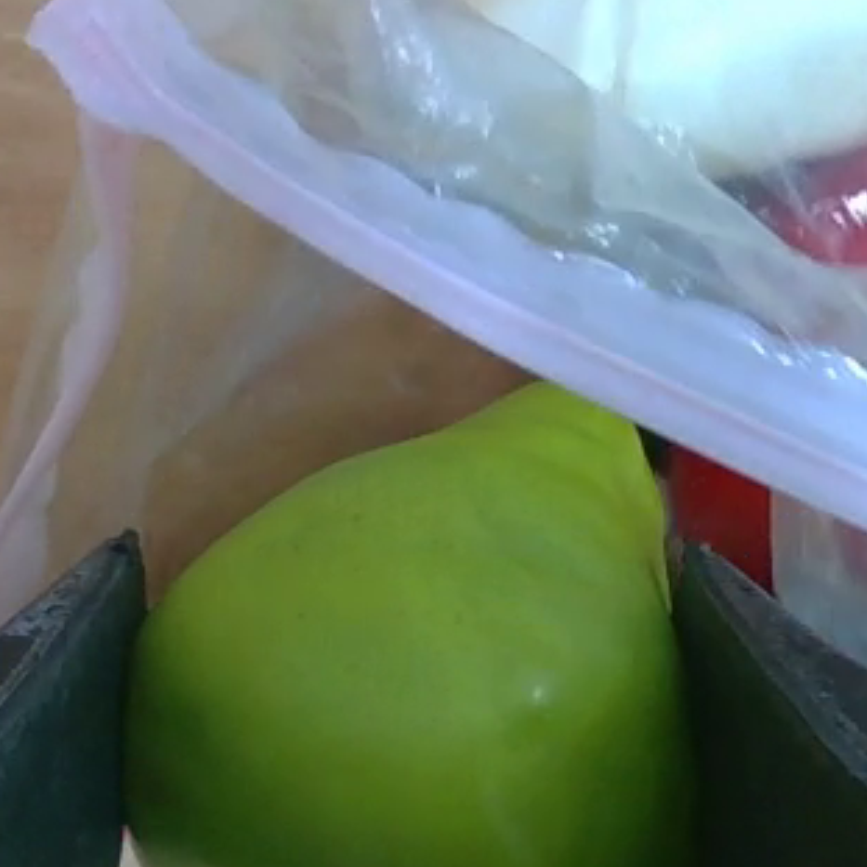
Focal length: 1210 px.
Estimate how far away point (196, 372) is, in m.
0.17
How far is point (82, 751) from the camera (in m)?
0.11
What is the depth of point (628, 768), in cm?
11.8
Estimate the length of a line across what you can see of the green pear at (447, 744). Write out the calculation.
Real size ≈ 5.7 cm
Opposite edges: (127, 776), (682, 722)
Apparent size = √((682 - 127)² + (776 - 722)²) = 558 px
